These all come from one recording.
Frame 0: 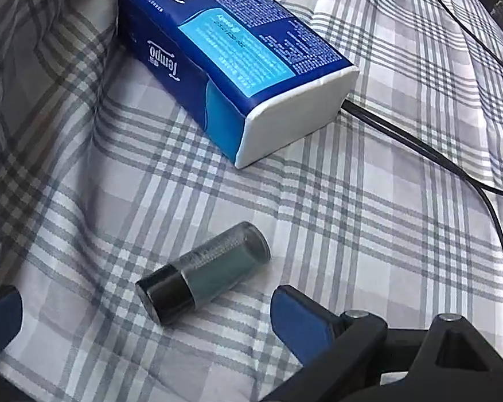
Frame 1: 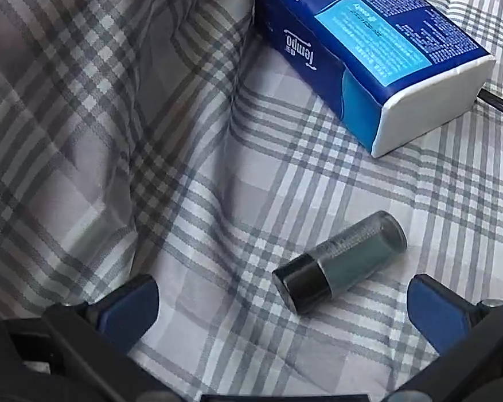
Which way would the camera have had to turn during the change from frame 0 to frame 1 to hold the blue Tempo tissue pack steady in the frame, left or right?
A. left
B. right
B.
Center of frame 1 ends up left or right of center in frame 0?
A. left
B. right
A.
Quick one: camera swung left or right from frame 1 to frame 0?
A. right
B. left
A.
